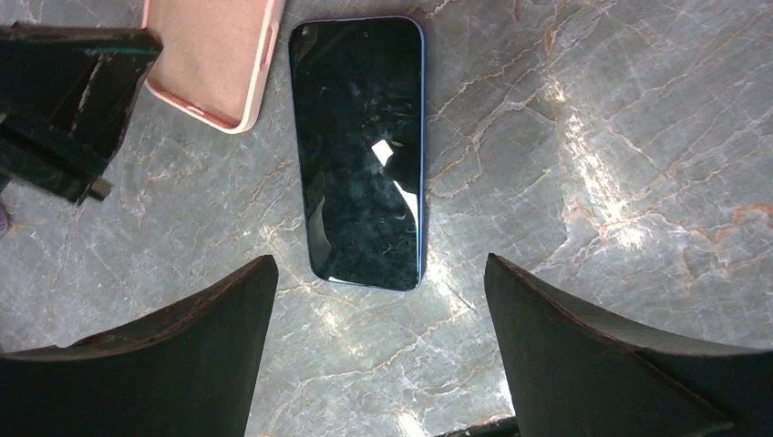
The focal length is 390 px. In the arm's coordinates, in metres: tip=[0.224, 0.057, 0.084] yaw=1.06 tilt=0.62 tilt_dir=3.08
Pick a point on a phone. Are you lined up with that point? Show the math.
Phone: at (365, 147)
Going straight down, the gripper lands at: (418, 212)
Gap right in the picture ≈ -0.029 m
Gap up in the picture ≈ 0.034 m
Picture right, in the arm's axes = (cos(yaw), sin(yaw)) = (cos(1.06), sin(1.06)) = (0.489, 0.872)
Picture up, in the arm's axes = (-sin(yaw), cos(yaw)) = (-0.872, 0.489)
Move = gap right · picture right + gap up · picture up = -0.029 · (0.489, 0.872) + 0.034 · (-0.872, 0.489) = (-0.044, -0.009) m
Target = tip + move = (0.224, 0.057) + (-0.044, -0.009) = (0.180, 0.048) m
Distance to move = √((-0.044)² + (-0.009)²) = 0.045 m
Lined up (within 0.02 m)? 0.045 ≥ 0.02, so no
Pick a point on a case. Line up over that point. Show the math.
Case: at (214, 55)
Going straight down, the gripper lands at: (418, 212)
Gap right in the picture ≈ -0.119 m
Gap up in the picture ≈ 0.083 m
Picture right, in the arm's axes = (cos(yaw), sin(yaw)) = (cos(1.06), sin(1.06)) = (0.489, 0.872)
Picture up, in the arm's axes = (-sin(yaw), cos(yaw)) = (-0.872, 0.489)
Move = gap right · picture right + gap up · picture up = -0.119 · (0.489, 0.872) + 0.083 · (-0.872, 0.489) = (-0.131, -0.063) m
Target = tip + move = (0.224, 0.057) + (-0.131, -0.063) = (0.093, -0.006) m
Distance to move = √((-0.131)² + (-0.063)²) = 0.145 m
Lined up before moving (within 0.02 m)? 0.145 ≥ 0.02, so no
